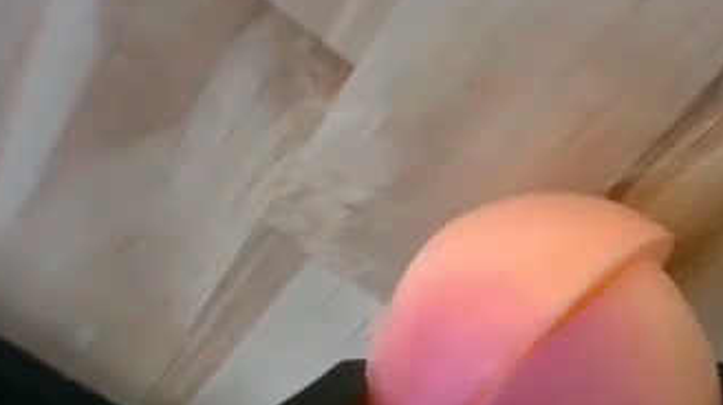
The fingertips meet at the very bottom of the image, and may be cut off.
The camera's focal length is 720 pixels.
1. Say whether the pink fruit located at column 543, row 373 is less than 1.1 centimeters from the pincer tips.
no
